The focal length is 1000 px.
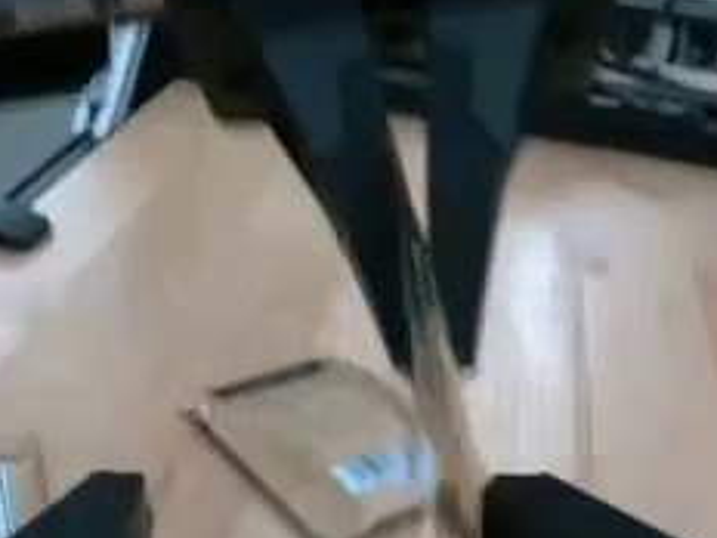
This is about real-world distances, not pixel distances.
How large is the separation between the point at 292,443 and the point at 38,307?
0.11 meters

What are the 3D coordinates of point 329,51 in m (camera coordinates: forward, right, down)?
(0.156, -0.005, -0.033)

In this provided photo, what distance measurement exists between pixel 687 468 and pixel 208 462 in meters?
0.15

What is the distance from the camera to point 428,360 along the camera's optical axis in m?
0.14

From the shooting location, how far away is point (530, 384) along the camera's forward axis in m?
0.35

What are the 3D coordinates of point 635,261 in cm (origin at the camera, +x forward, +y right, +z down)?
(44.9, 11.6, -0.3)

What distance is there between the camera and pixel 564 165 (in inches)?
21.45

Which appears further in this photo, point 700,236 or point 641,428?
point 700,236

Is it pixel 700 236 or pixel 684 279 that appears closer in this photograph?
pixel 684 279

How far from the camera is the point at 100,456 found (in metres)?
0.28

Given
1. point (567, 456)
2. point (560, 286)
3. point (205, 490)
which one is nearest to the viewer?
point (205, 490)

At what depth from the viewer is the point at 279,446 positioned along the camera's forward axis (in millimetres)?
293

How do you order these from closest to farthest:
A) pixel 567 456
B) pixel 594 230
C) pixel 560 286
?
pixel 567 456 < pixel 560 286 < pixel 594 230

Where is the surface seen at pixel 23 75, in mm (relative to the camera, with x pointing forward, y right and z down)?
(201, -69, -40)

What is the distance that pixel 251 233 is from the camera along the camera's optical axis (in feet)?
1.38

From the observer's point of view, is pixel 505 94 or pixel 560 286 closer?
pixel 505 94

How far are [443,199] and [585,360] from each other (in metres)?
0.23

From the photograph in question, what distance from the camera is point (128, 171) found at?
461 millimetres

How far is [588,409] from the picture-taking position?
0.34 m

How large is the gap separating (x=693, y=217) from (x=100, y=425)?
0.33m

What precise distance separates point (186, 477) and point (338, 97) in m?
0.15

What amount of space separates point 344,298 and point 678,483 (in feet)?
0.44

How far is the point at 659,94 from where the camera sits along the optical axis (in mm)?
593
